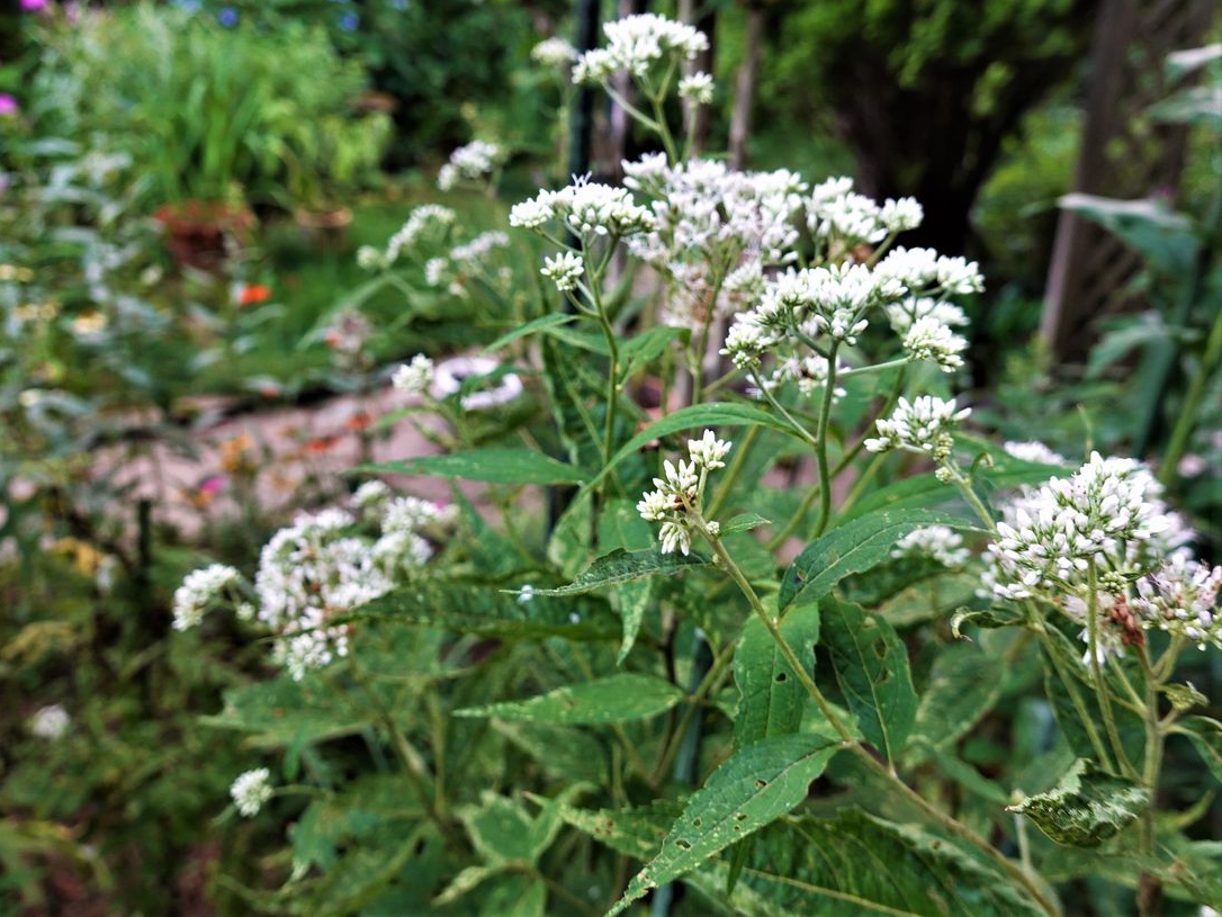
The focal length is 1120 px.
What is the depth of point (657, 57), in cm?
54.5
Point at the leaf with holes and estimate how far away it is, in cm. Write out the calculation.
Location: (589, 702)
Opposite edges: (454, 713), (681, 692)
Apparent span = √((681 - 454)² + (713 - 692)²) = 228 px
Real span ≈ 9.5 cm
Distance = focal length × real span / apparent span = 1120 × 9.5 / 228 = 46.7 cm
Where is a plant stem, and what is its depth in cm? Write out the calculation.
Location: (824, 446)
Opposite edges: (819, 535), (835, 340)
Apparent span = √((835 - 819)² + (535 - 340)²) = 196 px
Real span ≈ 7.3 cm
Distance = focal length × real span / apparent span = 1120 × 7.3 / 196 = 41.7 cm
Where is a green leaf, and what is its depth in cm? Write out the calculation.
Location: (486, 613)
Opposite edges: (338, 616), (616, 621)
Apparent span = √((616 - 338)² + (621 - 616)²) = 278 px
Real span ≈ 11.8 cm
Distance = focal length × real span / apparent span = 1120 × 11.8 / 278 = 47.5 cm
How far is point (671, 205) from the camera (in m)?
0.489
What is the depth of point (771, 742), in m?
0.384
